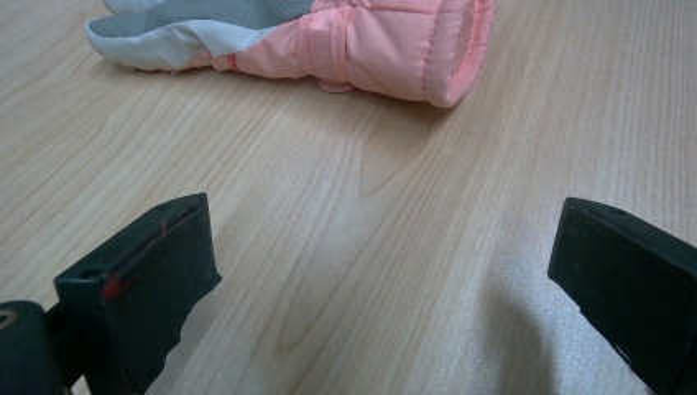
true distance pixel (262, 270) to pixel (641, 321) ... 99 mm
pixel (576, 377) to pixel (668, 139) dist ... 99 mm
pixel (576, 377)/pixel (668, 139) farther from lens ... pixel (668, 139)
